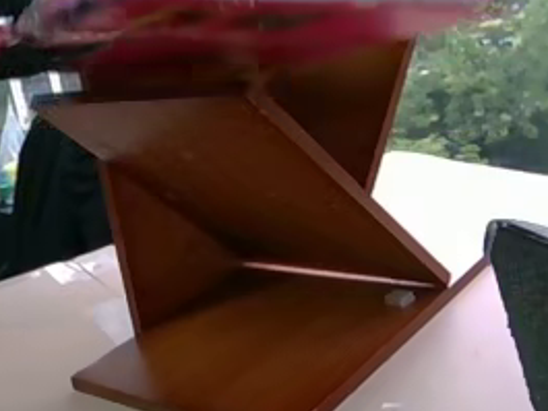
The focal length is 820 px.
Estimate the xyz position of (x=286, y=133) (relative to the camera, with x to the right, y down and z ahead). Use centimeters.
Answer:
(0.5, -3.4, 38.9)

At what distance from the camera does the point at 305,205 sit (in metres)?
0.477

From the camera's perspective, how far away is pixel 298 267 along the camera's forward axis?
0.588 meters

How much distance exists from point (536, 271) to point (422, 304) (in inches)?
16.28

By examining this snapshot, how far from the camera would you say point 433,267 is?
0.511 m

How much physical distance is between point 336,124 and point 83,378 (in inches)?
8.40

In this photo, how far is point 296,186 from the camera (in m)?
0.451

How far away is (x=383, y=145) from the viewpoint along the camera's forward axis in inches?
18.12

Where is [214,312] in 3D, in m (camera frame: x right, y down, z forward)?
(-0.040, 0.071, 0.546)

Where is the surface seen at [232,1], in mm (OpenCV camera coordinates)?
(-12, -62, 246)

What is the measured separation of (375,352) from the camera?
464mm

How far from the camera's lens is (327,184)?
17.14 inches

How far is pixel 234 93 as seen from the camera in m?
0.365

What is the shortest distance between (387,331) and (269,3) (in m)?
0.272

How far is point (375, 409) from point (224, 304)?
16.0cm

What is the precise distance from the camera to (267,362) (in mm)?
471
